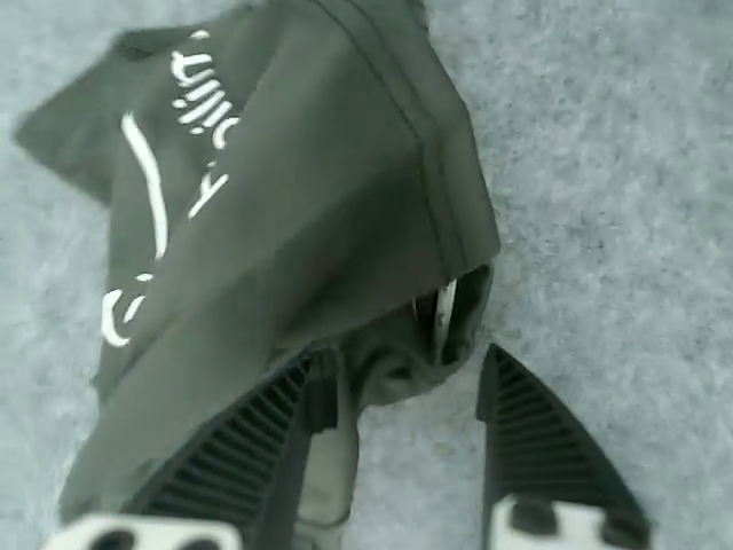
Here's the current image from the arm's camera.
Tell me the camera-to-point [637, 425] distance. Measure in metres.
0.191 m
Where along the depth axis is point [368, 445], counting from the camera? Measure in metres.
0.213 m
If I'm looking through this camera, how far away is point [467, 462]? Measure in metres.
0.206 m
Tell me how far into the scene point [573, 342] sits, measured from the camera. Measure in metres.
0.193 m
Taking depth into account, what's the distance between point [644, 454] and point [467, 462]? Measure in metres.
0.064 m
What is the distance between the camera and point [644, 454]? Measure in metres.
0.192 m
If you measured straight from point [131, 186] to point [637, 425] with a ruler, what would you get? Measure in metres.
0.212 m
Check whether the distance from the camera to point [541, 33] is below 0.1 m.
no
